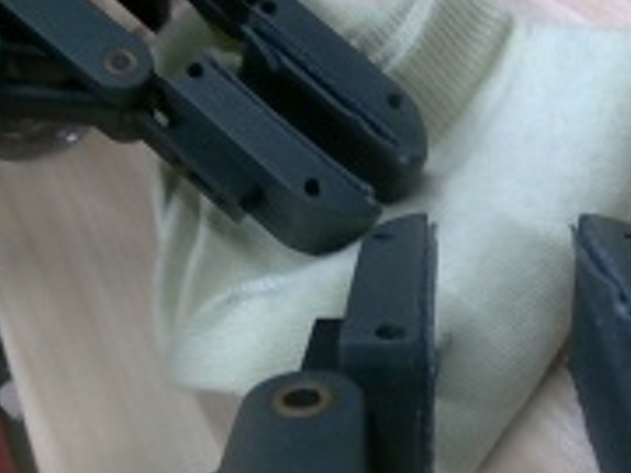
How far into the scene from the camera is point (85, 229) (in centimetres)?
20.3

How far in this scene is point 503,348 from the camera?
9.7 cm

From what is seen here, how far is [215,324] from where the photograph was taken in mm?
132

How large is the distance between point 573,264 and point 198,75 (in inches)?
2.76

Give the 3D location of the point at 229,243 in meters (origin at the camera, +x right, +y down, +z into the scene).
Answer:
(-0.015, 0.001, 0.146)

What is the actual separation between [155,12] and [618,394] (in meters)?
0.134

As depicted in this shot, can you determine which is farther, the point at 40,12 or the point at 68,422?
the point at 68,422

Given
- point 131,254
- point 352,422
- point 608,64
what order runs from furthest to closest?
point 131,254, point 608,64, point 352,422

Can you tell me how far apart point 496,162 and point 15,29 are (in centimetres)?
8.0

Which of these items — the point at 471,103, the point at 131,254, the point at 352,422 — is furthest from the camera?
the point at 131,254

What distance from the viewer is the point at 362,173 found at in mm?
140

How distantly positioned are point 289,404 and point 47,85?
8.5 centimetres

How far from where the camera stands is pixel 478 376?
0.097m

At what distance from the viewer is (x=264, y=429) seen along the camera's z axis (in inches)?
2.51

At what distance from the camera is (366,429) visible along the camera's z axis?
0.065 m

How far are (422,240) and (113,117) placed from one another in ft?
0.218

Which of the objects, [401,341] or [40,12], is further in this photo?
[40,12]

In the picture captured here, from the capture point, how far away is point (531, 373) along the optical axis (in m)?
0.098

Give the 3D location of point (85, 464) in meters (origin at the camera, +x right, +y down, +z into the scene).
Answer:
(-0.045, 0.046, 0.163)

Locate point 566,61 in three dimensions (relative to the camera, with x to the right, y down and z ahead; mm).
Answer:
(41, -29, 120)

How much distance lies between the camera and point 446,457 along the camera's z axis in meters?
0.109

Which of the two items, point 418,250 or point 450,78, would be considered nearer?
point 418,250

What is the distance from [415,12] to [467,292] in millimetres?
64
